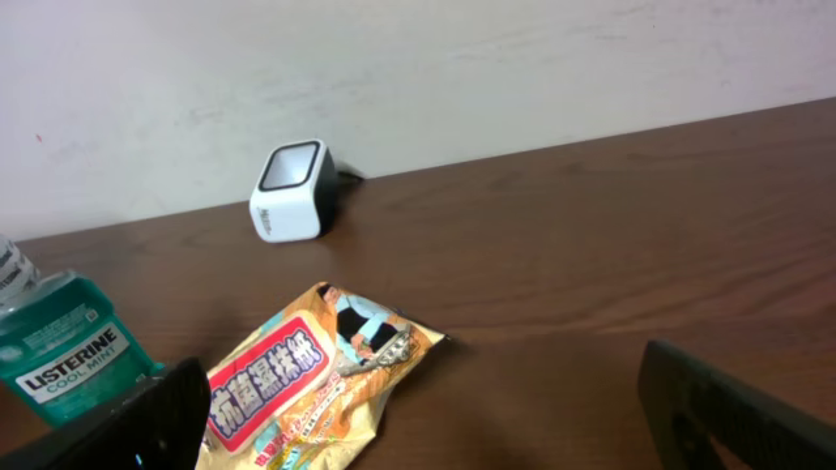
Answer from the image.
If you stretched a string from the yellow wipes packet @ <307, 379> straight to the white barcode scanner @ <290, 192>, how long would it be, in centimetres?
The distance is about 28.3 centimetres.
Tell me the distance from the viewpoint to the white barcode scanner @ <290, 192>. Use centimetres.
About 49.7 centimetres.
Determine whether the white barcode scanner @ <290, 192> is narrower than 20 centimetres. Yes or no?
Yes.
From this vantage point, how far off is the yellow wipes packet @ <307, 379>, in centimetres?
26.4 centimetres or so.
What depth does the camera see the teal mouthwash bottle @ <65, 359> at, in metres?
It's about 0.262 metres away.
